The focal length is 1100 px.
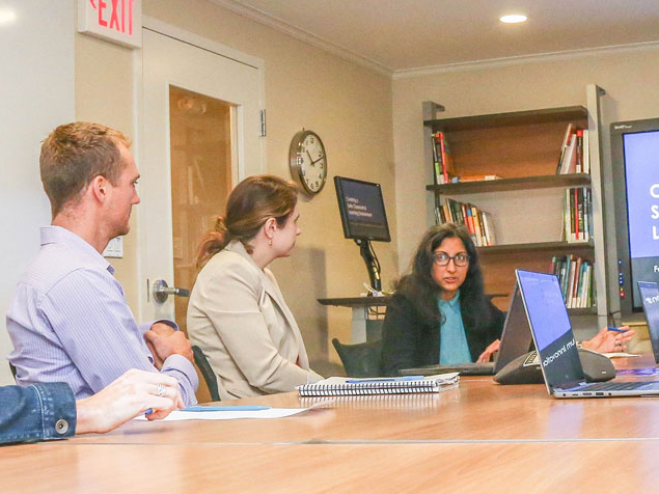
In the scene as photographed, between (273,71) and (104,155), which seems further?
(273,71)

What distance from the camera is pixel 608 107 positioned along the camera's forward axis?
618 centimetres

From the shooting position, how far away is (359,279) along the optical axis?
6.12 meters

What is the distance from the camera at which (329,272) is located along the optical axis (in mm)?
5742

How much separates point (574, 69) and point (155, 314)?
3.08 meters

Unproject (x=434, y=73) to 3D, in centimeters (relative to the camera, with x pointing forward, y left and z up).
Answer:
(650, -62, 102)

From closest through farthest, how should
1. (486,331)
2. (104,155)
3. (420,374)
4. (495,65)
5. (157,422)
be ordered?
(157,422) < (104,155) < (420,374) < (486,331) < (495,65)

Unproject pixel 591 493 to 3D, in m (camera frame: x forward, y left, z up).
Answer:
(0.88, -0.21, -0.20)

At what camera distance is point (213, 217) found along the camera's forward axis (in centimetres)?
475

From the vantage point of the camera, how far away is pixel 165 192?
4.40 m

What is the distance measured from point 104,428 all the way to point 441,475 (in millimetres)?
624

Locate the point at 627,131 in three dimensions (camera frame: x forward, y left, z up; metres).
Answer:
(5.96, -1.61, 0.62)

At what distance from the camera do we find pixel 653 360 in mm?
3420

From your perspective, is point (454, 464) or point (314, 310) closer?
point (454, 464)

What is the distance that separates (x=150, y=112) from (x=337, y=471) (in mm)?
3446

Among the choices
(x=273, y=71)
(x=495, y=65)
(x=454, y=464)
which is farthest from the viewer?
(x=495, y=65)

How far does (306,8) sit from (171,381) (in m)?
3.73

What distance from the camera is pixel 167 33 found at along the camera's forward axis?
14.6ft

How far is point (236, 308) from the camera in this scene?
3266 mm

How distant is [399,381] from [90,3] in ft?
7.52

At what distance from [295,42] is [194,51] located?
0.98m

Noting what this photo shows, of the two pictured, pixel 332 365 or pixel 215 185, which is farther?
pixel 332 365

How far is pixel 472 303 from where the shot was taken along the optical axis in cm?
428
